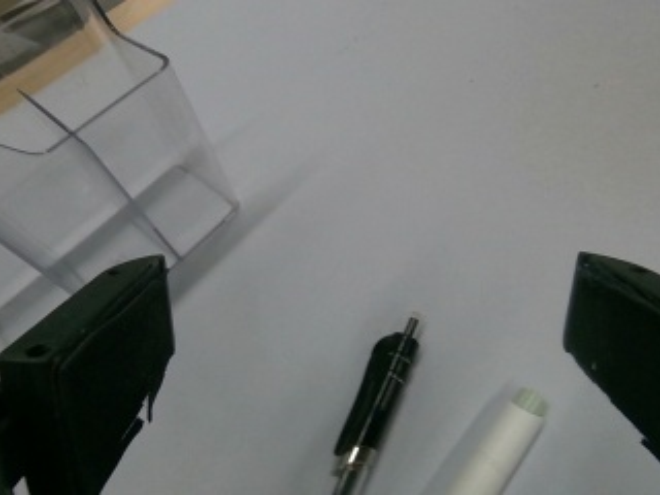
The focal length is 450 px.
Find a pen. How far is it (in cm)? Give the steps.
Pixel: (392, 353)
Opposite edges: (357, 396), (393, 410)
Span in the image = sqrt((393 - 357)^2 + (410 - 396)^2) = 39 px
Actual span: about 1.4 cm
Depth = focal length * actual span / span in the image = 450 * 1.4 / 39 = 16.2 cm
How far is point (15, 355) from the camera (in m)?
0.059
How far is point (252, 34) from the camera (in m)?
0.324
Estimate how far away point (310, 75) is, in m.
0.287
